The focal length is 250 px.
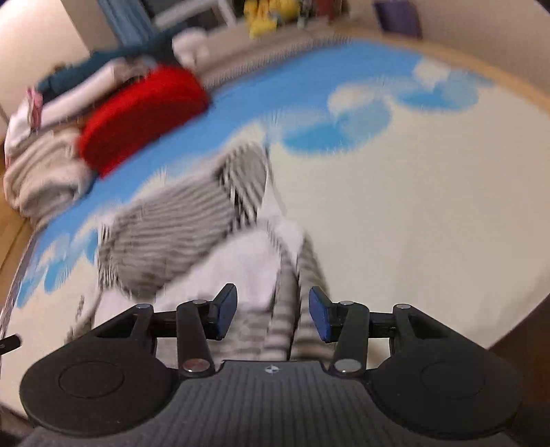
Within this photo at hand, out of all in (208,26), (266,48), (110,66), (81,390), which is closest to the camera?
(81,390)

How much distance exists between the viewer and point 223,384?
50 millimetres

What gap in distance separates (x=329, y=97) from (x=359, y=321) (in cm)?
61.6

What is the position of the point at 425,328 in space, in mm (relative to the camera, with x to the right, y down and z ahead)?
(53, 34, 72)

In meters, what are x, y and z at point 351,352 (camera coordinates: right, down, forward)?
(0.022, 0.034, 0.063)

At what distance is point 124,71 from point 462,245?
1.200m

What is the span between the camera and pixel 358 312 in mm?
88

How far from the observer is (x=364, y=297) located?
0.791 ft

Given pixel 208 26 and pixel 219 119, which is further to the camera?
pixel 208 26

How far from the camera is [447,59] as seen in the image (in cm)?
48.8

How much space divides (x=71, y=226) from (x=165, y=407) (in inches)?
39.68

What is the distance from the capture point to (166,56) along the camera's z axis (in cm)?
83.5

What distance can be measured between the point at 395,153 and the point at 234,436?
1.348 feet

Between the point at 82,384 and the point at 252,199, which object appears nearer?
the point at 82,384

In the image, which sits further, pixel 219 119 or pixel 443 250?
pixel 219 119

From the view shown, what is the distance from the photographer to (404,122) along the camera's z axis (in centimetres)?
39.8

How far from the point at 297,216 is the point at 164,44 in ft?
3.231

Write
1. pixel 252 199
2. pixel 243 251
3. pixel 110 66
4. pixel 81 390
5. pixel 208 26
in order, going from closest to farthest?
pixel 81 390
pixel 243 251
pixel 252 199
pixel 110 66
pixel 208 26

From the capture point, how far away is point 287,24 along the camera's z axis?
1.067 meters

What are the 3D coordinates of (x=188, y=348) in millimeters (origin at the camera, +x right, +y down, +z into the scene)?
(-23, 33, 65)

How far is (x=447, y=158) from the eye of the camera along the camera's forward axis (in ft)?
1.011

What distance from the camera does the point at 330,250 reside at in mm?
296

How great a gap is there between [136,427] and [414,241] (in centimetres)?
29.3
